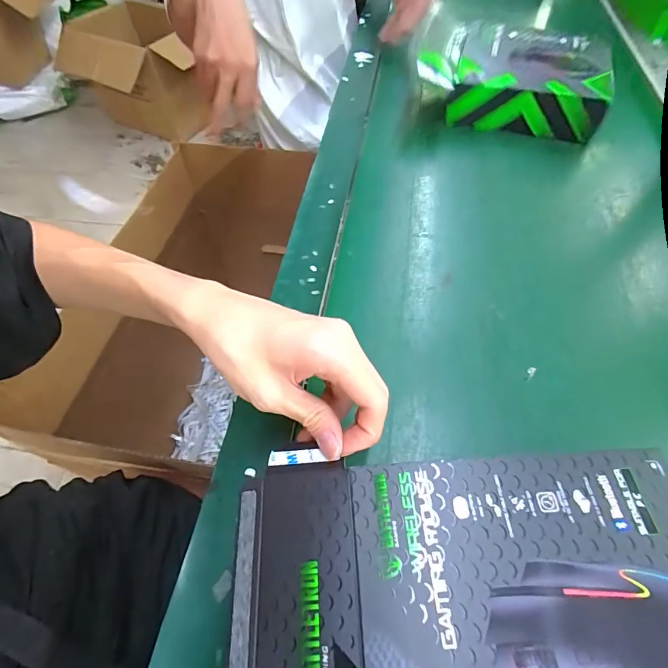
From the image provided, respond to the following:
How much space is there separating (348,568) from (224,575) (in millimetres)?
92

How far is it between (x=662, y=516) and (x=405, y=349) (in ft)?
0.62

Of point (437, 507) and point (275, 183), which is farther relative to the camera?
point (275, 183)

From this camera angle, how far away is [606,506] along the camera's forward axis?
8.18 inches

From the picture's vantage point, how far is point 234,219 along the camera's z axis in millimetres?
926

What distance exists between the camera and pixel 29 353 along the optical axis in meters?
0.31

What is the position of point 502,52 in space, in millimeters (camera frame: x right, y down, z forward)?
(216, -363, 507)

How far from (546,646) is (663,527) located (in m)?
0.09

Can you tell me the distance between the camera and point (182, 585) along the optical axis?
0.24 metres

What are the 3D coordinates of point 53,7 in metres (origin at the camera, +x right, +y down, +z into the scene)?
(-1.271, -1.480, 1.786)

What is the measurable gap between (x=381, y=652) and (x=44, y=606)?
29.5cm

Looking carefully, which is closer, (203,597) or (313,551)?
(313,551)

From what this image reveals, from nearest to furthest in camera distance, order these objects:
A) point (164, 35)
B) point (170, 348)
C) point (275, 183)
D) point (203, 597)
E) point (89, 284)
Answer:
point (203, 597) < point (89, 284) < point (275, 183) < point (170, 348) < point (164, 35)

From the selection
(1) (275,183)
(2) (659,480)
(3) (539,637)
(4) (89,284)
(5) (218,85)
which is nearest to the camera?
(3) (539,637)

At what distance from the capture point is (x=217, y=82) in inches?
20.42

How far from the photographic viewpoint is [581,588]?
0.618 ft

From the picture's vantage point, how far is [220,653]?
22.3 centimetres

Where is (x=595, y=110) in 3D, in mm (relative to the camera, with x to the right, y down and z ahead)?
(300, -256, 452)

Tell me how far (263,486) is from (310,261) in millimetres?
226

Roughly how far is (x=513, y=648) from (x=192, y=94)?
1799 millimetres

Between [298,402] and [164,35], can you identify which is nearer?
[298,402]

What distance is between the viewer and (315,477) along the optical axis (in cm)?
22.9

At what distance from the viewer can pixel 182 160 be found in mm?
836
